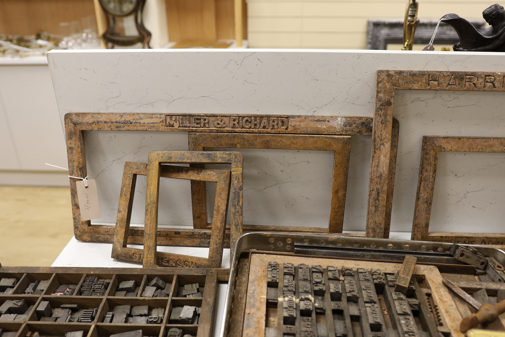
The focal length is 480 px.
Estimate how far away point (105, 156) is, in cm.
65.6
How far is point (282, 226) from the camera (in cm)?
66.2
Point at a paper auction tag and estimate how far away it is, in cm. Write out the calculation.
Pixel: (88, 200)
Edge pixels: (83, 181), (91, 219)
Apparent size = sqrt((91 - 83)**2 + (219 - 181)**2) = 39 px
Physical size ~ 5.2 cm
Depth = focal length * physical size / apparent size = 480 * 5.2 / 39 = 64.0 cm
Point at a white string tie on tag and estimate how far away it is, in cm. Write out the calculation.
Pixel: (71, 176)
Edge pixels: (44, 162), (87, 182)
Apparent size = sqrt((87 - 44)**2 + (182 - 162)**2) = 47 px
Physical size ~ 6.3 cm
Depth = focal length * physical size / apparent size = 480 * 6.3 / 47 = 64.3 cm
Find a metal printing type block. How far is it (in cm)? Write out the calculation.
Pixel: (405, 274)
Edge pixels: (399, 291), (411, 255)
Apparent size = sqrt((411 - 399)**2 + (291 - 255)**2) = 38 px
Physical size ~ 3.9 cm
Depth = focal length * physical size / apparent size = 480 * 3.9 / 38 = 49.3 cm
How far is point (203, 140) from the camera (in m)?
0.614
